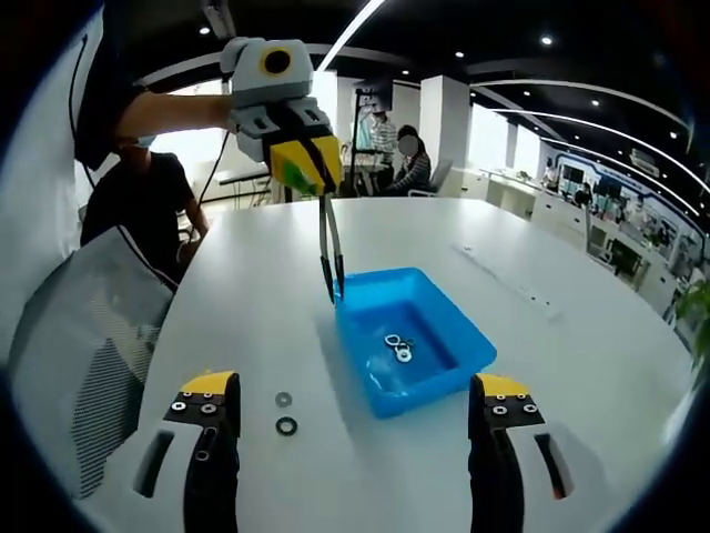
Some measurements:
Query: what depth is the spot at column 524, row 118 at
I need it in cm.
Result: Estimated at 363.6 cm.
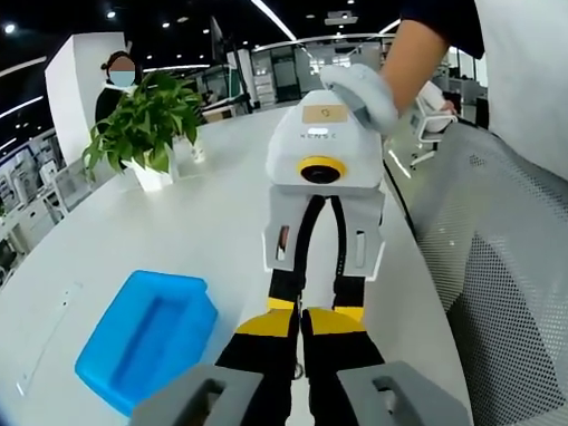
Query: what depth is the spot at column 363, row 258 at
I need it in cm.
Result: Estimated at 15.8 cm.
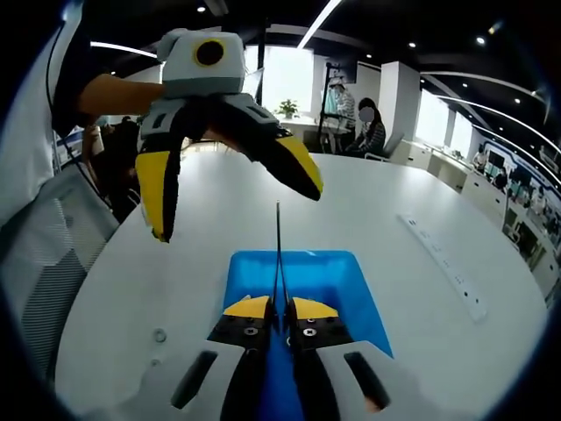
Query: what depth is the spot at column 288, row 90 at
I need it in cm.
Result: Estimated at 329.7 cm.
